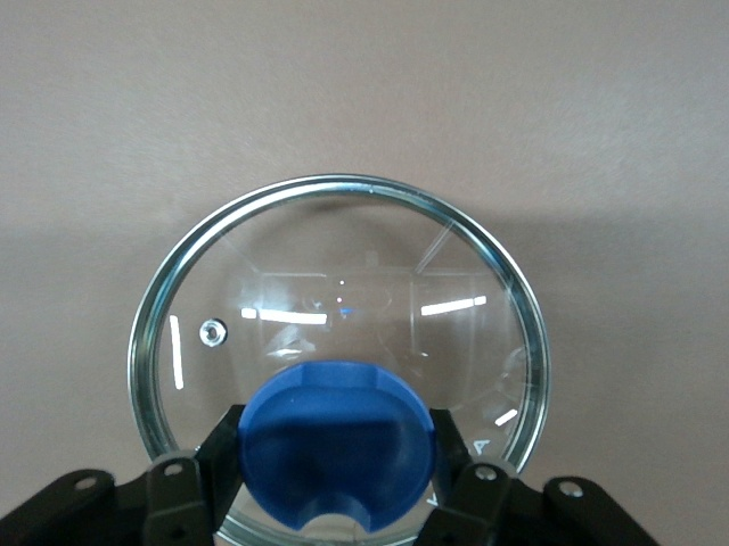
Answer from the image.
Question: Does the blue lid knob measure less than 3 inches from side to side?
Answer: Yes.

